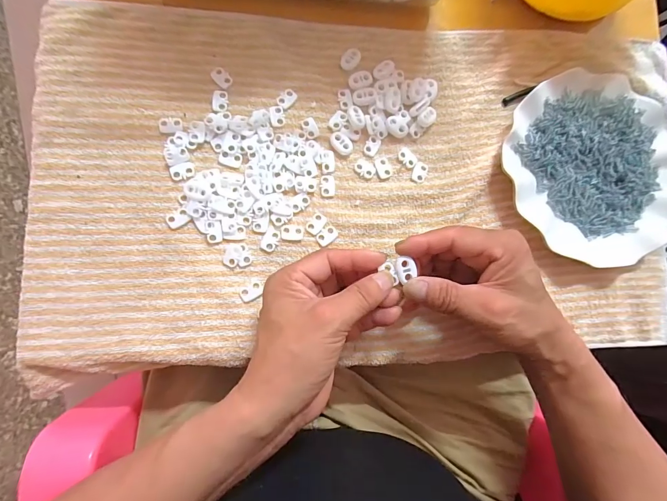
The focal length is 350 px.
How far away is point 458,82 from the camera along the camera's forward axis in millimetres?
342

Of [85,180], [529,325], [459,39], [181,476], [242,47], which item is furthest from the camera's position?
[459,39]

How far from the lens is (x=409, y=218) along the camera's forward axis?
1.047 ft

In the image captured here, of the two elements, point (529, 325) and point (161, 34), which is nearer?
point (529, 325)

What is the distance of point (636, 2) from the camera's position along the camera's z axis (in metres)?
0.404

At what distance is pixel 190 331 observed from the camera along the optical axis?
0.922ft

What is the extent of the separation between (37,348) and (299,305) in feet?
0.665

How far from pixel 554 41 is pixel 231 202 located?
361mm

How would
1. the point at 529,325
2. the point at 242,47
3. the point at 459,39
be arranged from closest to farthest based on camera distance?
the point at 529,325, the point at 242,47, the point at 459,39

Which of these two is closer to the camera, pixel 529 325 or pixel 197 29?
pixel 529 325

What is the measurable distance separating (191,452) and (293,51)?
0.322 m

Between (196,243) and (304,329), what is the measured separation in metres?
0.129

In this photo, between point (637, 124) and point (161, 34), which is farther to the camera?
point (637, 124)

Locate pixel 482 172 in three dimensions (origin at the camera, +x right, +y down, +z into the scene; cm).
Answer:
(13.7, -7.2, 32.5)

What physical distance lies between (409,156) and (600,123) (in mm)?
194

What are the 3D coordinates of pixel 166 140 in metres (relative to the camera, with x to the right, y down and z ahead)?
(-0.137, -0.090, 0.291)

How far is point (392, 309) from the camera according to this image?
26.3cm

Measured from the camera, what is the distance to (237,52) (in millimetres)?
309

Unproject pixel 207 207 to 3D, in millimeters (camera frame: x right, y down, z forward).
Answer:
(-103, -35, 287)

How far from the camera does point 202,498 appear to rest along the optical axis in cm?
21.7

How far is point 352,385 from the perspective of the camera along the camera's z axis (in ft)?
1.266

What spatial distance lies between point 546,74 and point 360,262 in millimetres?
286

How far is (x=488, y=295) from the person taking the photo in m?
0.245
